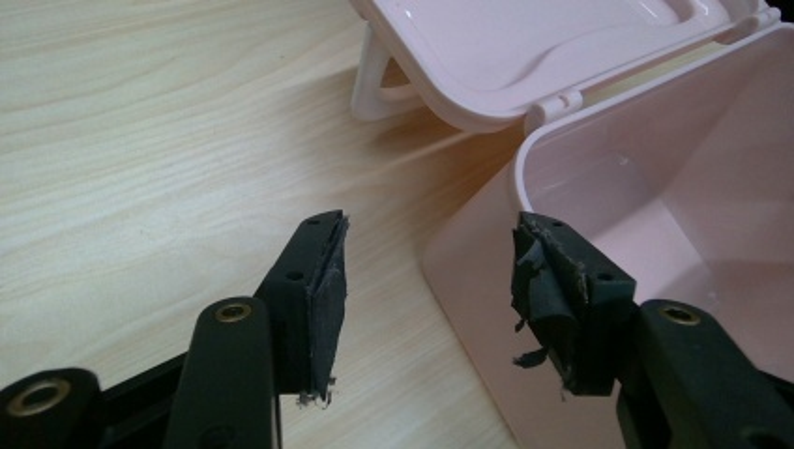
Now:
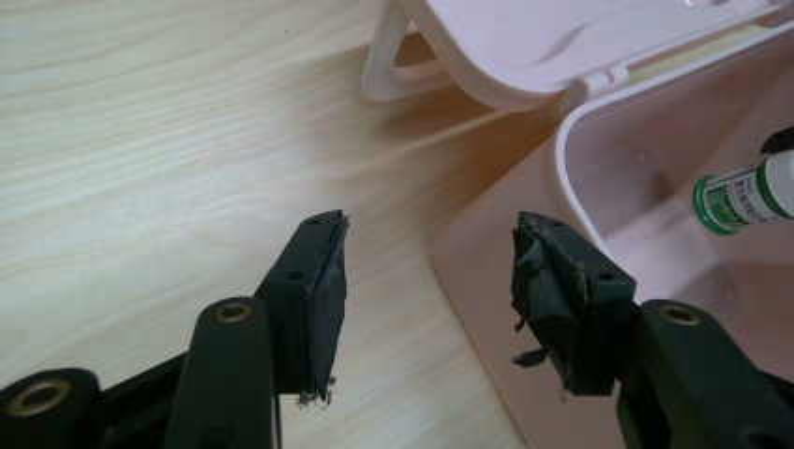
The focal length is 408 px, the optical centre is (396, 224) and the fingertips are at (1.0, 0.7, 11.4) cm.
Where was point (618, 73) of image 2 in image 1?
[573, 98]
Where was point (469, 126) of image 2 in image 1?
[451, 141]
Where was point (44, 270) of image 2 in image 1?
[66, 285]
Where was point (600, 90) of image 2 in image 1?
[556, 113]
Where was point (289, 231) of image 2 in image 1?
[288, 237]
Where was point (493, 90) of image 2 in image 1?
[460, 115]
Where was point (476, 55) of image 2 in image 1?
[444, 82]
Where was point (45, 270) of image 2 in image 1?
[68, 285]
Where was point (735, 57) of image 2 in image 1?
[689, 75]
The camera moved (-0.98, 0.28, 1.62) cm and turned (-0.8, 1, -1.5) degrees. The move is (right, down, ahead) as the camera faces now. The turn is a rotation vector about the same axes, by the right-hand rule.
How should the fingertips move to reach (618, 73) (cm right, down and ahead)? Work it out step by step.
In image 1: (573, 98)
Lens distortion: small
Corrected for the turn = (573, 98) rotated by (0.8, -1, 1.5) degrees = (569, 97)
Parallax in x = 569 − 618 = -49 px
Pixels from centre = 569 − 396 = 173 px
Depth = (focal length × move right − pixels from centre × move ahead) ÷ parallax = (408 × (-0.98) − 173 × 1.62) ÷ (-49) = (-399.84 − 280.26) ÷ (-49) = -680.1 ÷ (-49) = 13.9 cm
Right of the camera = (x − centre x) × depth ÷ focal length = (618 − 396) × 13.9 ÷ 408 = 7.6 cm
Down from the camera = (y − centre y) × depth ÷ focal length = (73 − 224) × 13.9 ÷ 408 = -5.1 cm
Offset = (right, down, depth) − fingertips = (7.6, -5.1, 13.9) − (1.0, 0.7, 11.4) = (6.6, -5.8, 2.5) cm
If I closed now, would that point be between the fingertips? no
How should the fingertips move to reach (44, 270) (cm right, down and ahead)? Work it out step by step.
In image 1: (66, 285)
Lens distortion: small
Corrected for the turn = (66, 285) rotated by (0.8, -1, 1.5) degrees = (53, 271)
Parallax in x = 53 − 44 = 9 px, too small to triangulate
Depth ≈ 18.6 cm
Right of the camera ≈ -16.3 cm
Down from the camera ≈ 2.1 cm
Offset = (right, down, depth) − fingertips = (-16.3, 2.1, 18.6) − (1.0, 0.7, 11.4) = (-17.3, 1.4, 7.2) cm
If I closed now, would that point be between the fingertips? no
